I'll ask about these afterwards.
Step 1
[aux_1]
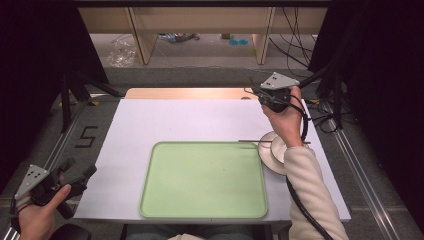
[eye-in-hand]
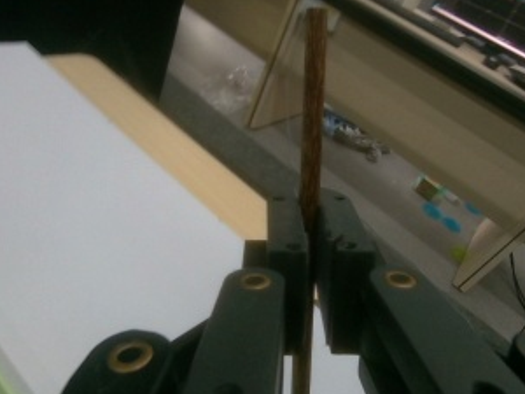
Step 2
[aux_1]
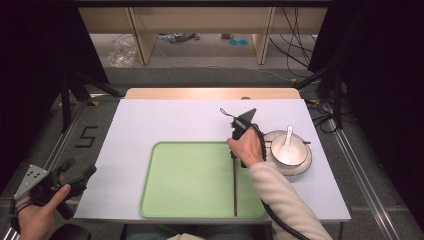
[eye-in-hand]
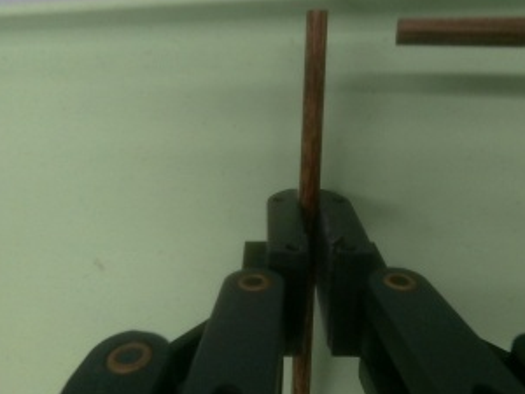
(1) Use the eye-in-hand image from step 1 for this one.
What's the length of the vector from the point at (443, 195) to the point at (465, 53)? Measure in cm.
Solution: roughly 86 cm
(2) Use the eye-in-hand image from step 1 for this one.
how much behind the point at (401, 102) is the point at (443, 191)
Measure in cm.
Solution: It's 57 cm deeper.
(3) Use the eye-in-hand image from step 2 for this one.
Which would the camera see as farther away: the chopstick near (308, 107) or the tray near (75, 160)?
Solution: The tray is deeper.
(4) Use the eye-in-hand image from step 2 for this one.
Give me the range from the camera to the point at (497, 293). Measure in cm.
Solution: Close to 12 cm.
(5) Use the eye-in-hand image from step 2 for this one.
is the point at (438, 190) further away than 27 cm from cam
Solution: no
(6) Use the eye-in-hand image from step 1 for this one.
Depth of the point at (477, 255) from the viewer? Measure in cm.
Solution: It's 147 cm away.
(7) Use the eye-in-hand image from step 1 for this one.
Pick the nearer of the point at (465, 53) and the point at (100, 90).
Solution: That's the point at (100, 90).
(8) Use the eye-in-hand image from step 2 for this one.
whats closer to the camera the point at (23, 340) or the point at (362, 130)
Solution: The point at (362, 130) sits closer.
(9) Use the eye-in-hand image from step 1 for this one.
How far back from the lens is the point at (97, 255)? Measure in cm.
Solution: The camera is 33 cm from the point at (97, 255).
